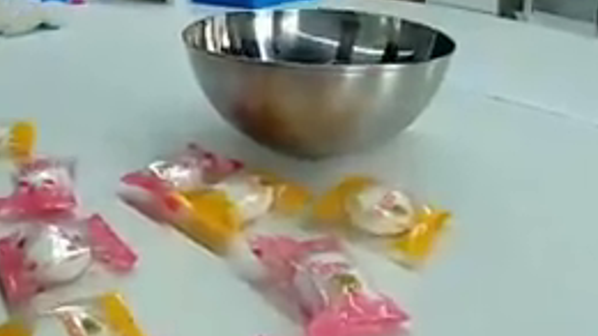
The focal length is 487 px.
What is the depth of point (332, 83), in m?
0.272
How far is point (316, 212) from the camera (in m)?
0.283
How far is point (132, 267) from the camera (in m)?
0.240
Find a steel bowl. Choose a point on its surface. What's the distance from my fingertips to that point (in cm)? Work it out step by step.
Where the fingertips would meet: at (305, 321), depth ≈ 12.8 cm
Steel bowl: at (316, 77), depth ≈ 27.0 cm
Forward = object depth − fingertip depth = 27.0 − 12.8 = 14.2 cm
Right of the fingertips ≈ 1.8 cm
Down from the fingertips ≈ -8.1 cm
Distance = √(forward² + right² + down²) = √(14.2² + 1.8² + (-8.1)²) = 16.4 cm
